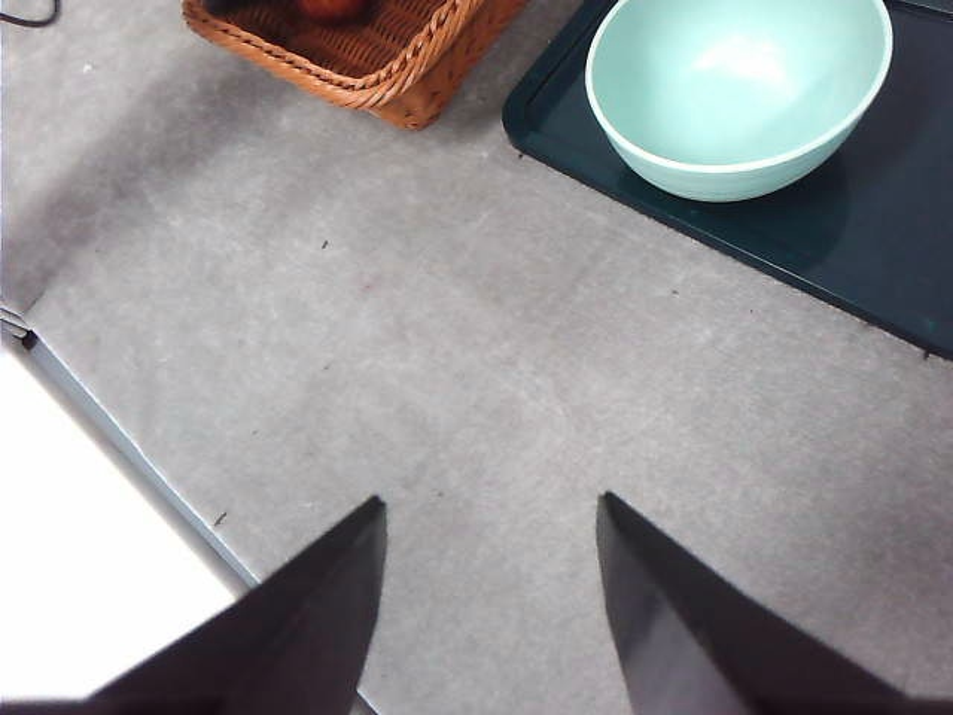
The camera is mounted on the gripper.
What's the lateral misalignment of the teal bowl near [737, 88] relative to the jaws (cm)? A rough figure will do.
right 12 cm
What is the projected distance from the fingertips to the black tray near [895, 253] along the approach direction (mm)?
178 mm
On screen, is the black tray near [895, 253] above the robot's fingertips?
yes
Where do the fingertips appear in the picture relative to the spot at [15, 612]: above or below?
above
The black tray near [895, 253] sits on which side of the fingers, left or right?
right
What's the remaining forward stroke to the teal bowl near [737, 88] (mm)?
256 mm
